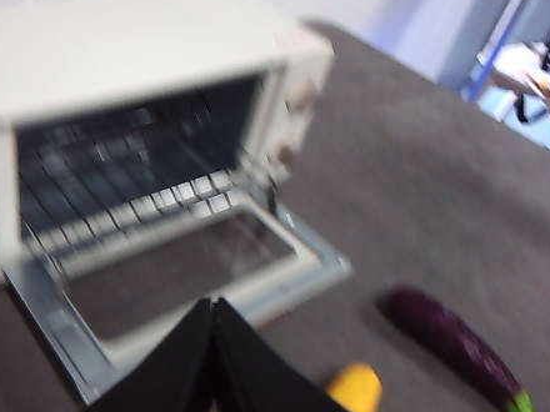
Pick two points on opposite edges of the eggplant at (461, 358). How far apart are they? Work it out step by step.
Physical span: about 4.1 cm
Edges: (452, 370), (479, 337)
Span in the image = sqrt((479 - 452)^2 + (370 - 337)^2) = 43 px
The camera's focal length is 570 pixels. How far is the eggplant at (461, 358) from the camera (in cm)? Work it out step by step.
Distance = focal length * physical span / span in the image = 570 * 4.1 / 43 = 54.3 cm
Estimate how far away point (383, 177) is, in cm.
78.0
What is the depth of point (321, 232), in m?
0.671
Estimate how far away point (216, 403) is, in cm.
11.9
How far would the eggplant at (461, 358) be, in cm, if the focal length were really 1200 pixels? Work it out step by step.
Distance = focal length * physical span / span in the image = 1200 * 4.1 / 43 = 114.4 cm
